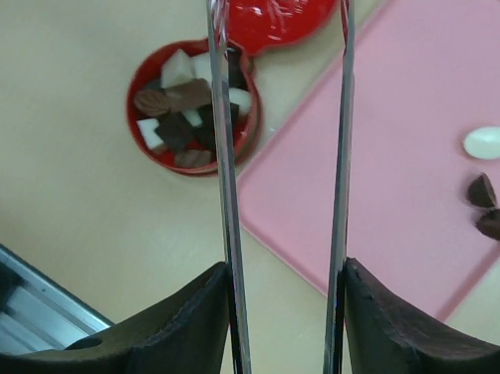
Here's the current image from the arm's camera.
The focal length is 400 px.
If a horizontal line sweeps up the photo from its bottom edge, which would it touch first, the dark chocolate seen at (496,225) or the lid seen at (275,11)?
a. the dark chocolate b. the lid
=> a
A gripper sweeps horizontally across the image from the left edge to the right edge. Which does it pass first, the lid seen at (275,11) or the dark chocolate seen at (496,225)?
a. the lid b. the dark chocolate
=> a
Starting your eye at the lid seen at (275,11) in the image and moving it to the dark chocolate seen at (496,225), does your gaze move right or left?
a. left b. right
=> b
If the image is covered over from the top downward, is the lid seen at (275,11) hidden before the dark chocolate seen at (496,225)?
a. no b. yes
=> b
